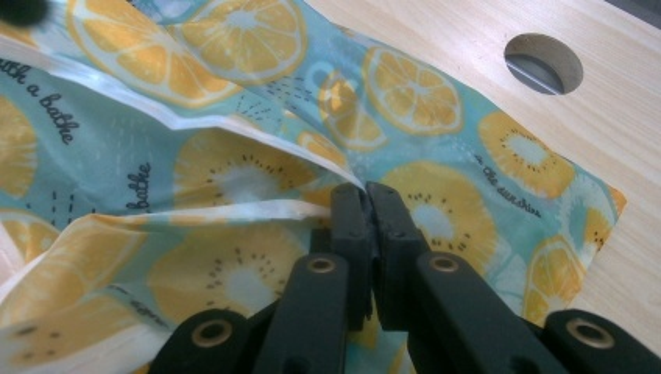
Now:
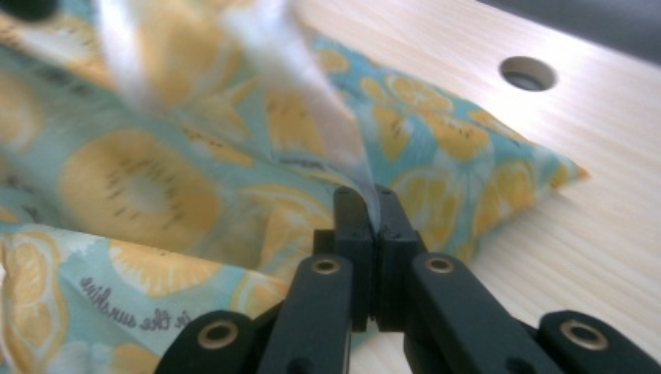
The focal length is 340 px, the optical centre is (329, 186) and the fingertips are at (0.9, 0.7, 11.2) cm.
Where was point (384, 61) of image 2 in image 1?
[349, 26]
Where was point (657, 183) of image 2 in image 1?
out of view
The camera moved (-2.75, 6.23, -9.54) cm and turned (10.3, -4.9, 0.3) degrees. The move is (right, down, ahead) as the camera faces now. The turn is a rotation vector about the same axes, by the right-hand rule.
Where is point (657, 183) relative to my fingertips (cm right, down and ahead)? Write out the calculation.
In image 1: out of view, so can't triangulate
Depth by eye ≈ 24.4 cm
Right of the camera ≈ 23.7 cm
Down from the camera ≈ -0.3 cm
Offset = (right, down, depth) − fingertips = (23.7, -0.3, 24.4) − (0.9, 0.7, 11.2) = (22.8, -1.0, 13.2) cm
Is that point where the fingertips would close? no
